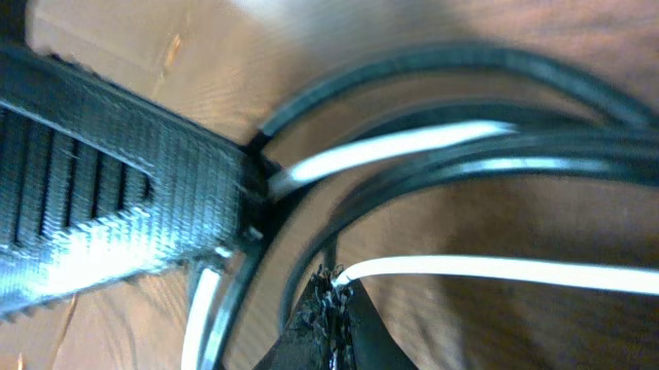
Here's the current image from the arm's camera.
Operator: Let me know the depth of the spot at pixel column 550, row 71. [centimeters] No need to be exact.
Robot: Approx. 12cm
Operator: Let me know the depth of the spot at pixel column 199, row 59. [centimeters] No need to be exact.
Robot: Approx. 50cm
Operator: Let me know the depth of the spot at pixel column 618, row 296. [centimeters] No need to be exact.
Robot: Approx. 9cm
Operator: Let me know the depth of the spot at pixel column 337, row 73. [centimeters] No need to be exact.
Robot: Approx. 22cm
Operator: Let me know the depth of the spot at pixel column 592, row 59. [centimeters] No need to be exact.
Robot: Approx. 11cm
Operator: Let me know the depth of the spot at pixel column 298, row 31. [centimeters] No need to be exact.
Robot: Approx. 28cm
